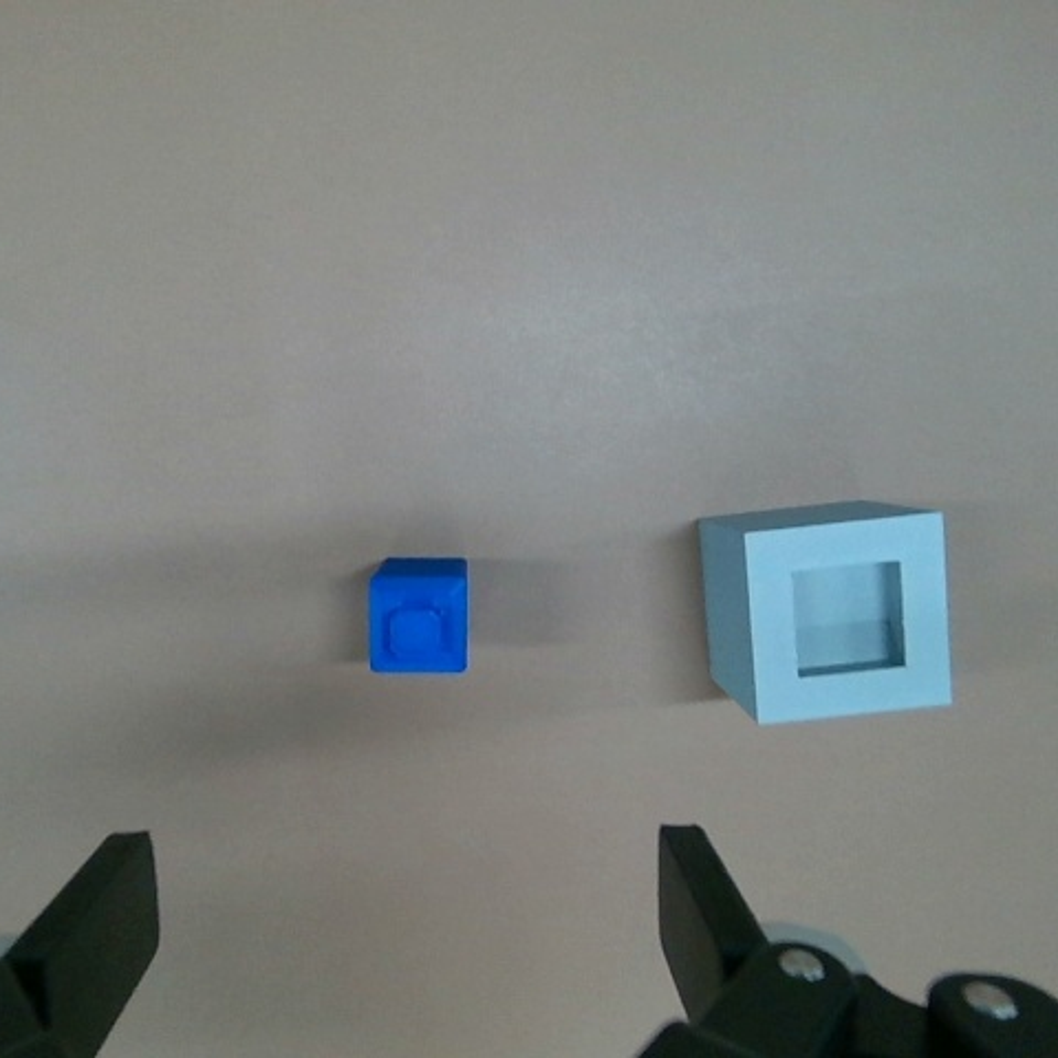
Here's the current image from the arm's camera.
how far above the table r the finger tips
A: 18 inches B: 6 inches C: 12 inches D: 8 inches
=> C
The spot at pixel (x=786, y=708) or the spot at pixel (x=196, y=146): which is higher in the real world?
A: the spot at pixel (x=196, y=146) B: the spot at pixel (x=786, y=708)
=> B
